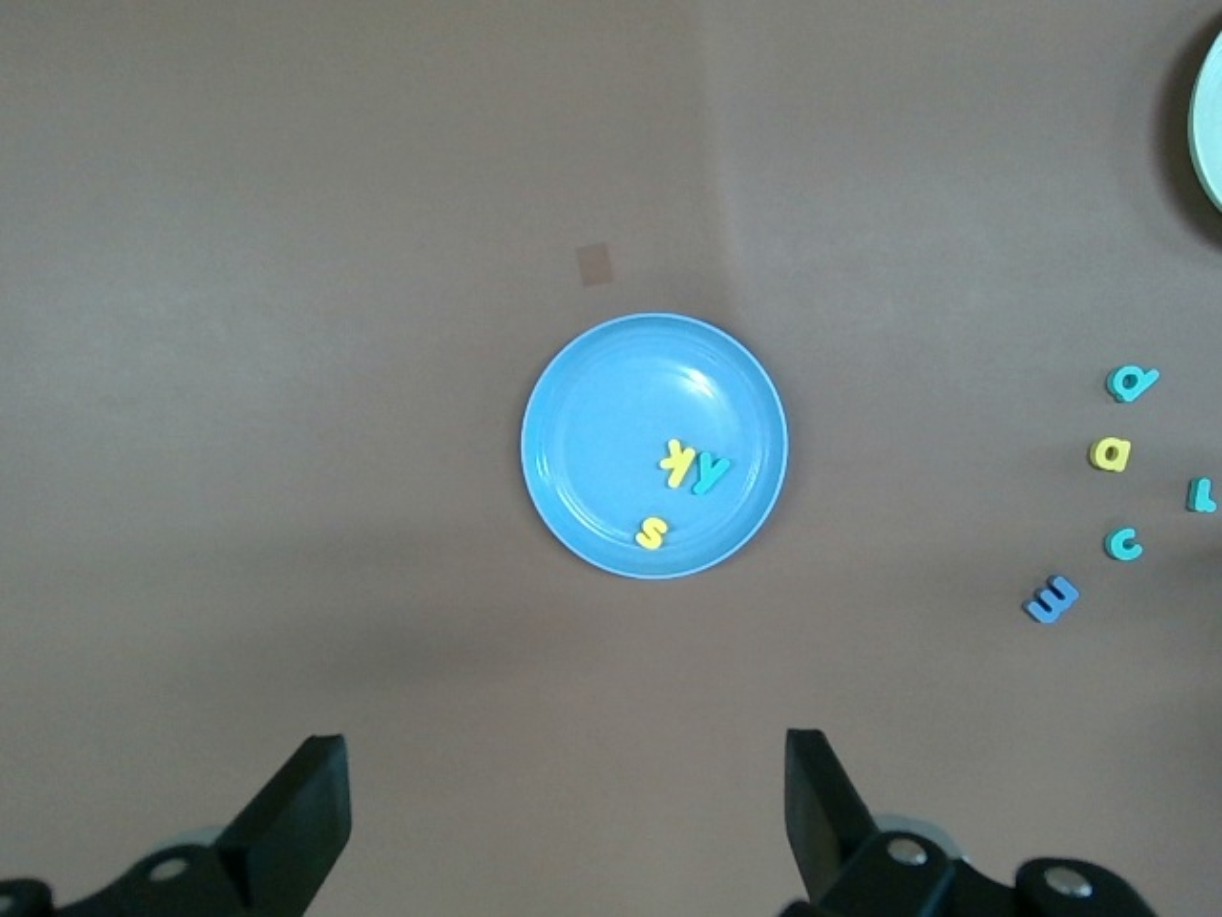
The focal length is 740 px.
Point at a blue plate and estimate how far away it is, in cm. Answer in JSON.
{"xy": [646, 381], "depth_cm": 56.1}
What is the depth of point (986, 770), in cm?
59.5
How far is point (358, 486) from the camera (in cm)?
58.2
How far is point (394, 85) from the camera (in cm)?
54.9
